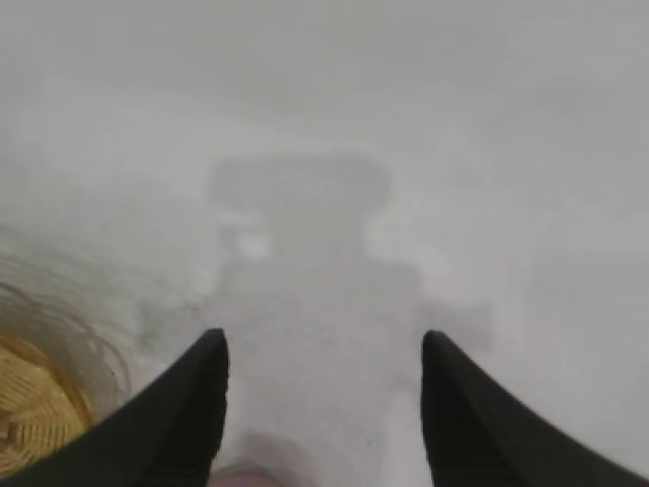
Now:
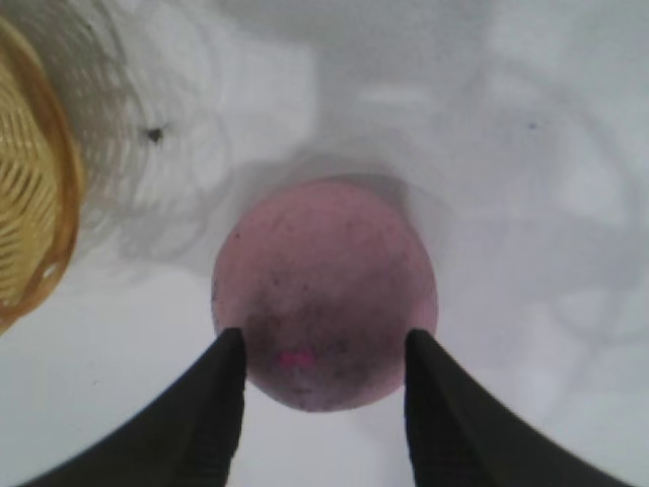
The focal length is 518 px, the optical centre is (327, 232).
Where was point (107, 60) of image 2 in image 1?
[120, 391]
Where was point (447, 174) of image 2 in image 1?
[330, 473]
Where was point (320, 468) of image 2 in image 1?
out of view
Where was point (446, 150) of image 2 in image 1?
[329, 457]
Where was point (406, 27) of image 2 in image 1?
[305, 383]
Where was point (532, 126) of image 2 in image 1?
[379, 445]
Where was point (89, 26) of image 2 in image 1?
[113, 371]
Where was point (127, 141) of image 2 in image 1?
hidden
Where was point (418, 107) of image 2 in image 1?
[312, 429]
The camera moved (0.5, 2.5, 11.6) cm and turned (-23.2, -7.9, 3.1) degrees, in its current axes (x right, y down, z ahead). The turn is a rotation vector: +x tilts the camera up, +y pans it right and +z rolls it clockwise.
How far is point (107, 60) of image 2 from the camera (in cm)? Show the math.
Match in image 1: (120, 391)
Lens distortion: small
Corrected for the turn = (120, 391) rotated by (23.2, 7.9, -3.1) degrees = (209, 182)
Parallax in y = 182 − 60 = 122 px
Pixels from centre = 182 − 232 = -50 px
Depth = (focal length × move down − pixels from centre × move ahead) / parallax = (518 × 2.5 − (-50) × 11.6) / 122 = (1295 − (-580)) / 122 = 1875 / 122 = 15.4 cm
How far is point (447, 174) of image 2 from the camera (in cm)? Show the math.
Match in image 1: (330, 473)
Lens distortion: small
Corrected for the turn = (330, 473) rotated by (23.2, 7.9, -3.1) degrees = (406, 247)
Parallax in y = 247 − 174 = 73 px
Pixels from centre = 247 − 232 = 15 px
Depth = (focal length × move down − pixels from centre × move ahead) / parallax = (518 × 2.5 − 15 × 11.6) / 73 = (1295 − 174) / 73 = 1121 / 73 = 15.4 cm
